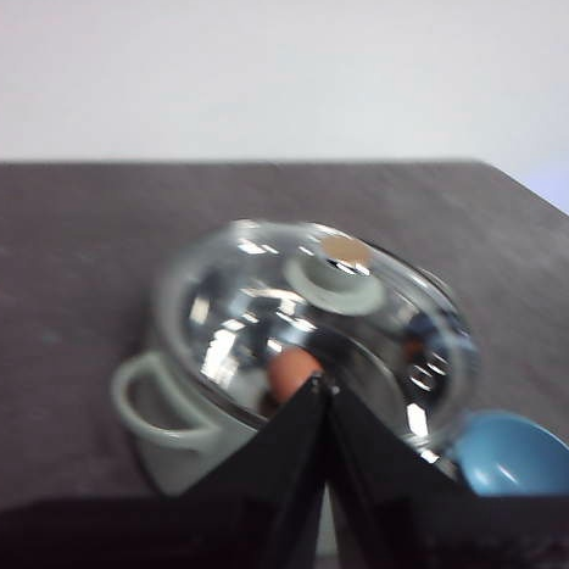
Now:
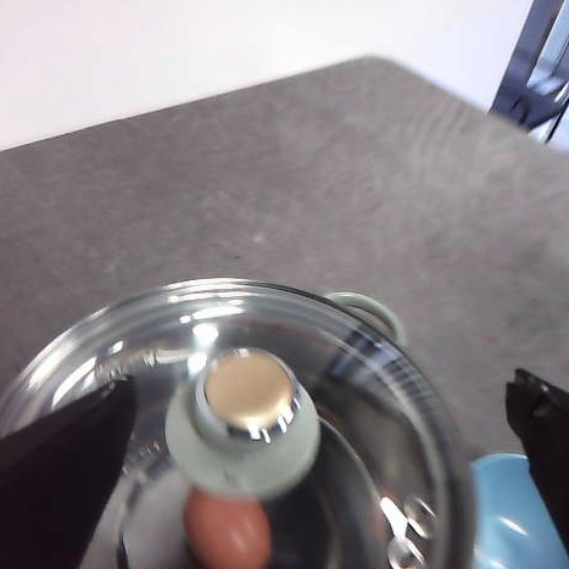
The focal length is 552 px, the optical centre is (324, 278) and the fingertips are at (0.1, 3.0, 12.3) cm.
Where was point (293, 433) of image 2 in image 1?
[363, 289]
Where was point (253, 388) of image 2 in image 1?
[347, 252]
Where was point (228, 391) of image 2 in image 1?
[334, 248]
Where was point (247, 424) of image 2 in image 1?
[339, 262]
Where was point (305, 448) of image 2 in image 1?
[365, 300]
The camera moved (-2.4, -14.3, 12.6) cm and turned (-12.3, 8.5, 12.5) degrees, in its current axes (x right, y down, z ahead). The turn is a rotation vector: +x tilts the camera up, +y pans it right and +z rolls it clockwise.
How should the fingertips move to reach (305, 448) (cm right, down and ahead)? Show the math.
Match in image 1: (365, 300)
Lens distortion: small
Corrected for the turn = (365, 300) rotated by (12.3, -8.5, -12.5) degrees = (274, 181)
Disparity in y = 181 - 448 = -267 px
Pixels from centre = 181 - 278 = -97 px
Depth = (focal length * move down - pixels from centre * move ahead) / disparity = (552 * (-14.3) - (-97) * 12.6) / (-267) = (-7893.6 - (-1222.2)) / (-267) = -6671.4 / (-267) = 25.0 cm
Right of the camera = (x - centre x) * depth / focal length = (305 - 324) * 25.0 / 552 = -0.9 cm
Down from the camera = (y - centre y) * depth / focal length = (448 - 278) * 25.0 / 552 = 7.7 cm
Offset = (right, down, depth) - fingertips = (-0.9, 7.7, 25.0) - (0.1, 3.0, 12.3) = (-1.0, 4.7, 12.7) cm
Is that point where the fingertips would close? no
